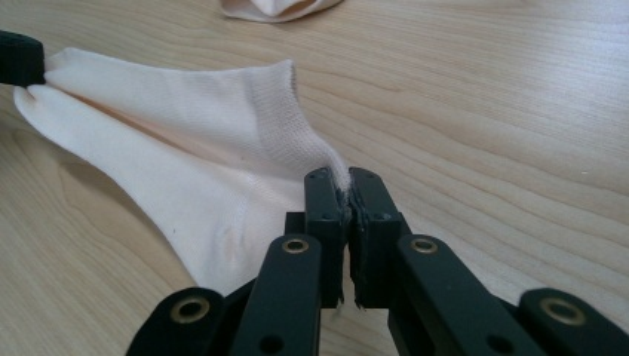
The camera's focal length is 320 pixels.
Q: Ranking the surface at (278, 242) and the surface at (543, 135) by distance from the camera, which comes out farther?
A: the surface at (543, 135)
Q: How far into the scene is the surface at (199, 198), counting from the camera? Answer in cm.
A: 12.3 centimeters
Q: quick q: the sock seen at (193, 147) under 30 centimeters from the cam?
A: yes
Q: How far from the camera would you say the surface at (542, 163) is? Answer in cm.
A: 13.4 centimeters
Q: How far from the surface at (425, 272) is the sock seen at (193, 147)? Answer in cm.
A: 10.9 centimeters
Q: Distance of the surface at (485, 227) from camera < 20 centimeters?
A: yes
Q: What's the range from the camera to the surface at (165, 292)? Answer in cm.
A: 13.2 centimeters
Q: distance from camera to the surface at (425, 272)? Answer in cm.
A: 6.2 centimeters
